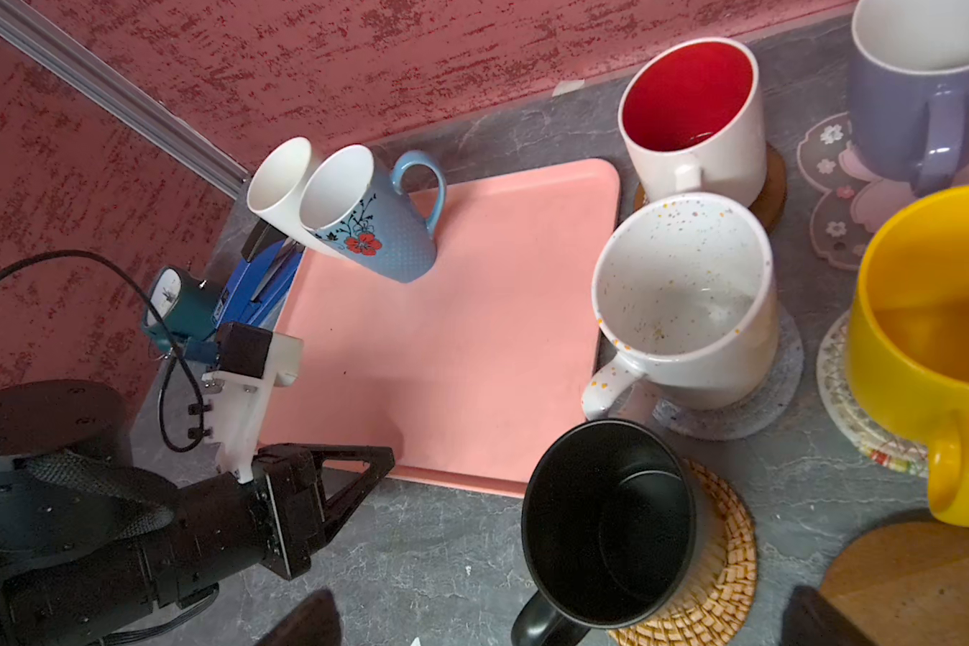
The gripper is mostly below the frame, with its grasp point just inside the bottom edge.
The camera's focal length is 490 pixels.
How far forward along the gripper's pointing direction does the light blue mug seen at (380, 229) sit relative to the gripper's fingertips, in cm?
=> approximately 33.8 cm
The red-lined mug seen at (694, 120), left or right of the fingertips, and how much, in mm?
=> 104 mm right
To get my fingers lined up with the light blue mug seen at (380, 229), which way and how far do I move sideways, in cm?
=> 13.8 cm left
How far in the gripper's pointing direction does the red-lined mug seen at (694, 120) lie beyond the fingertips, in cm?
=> approximately 31.1 cm
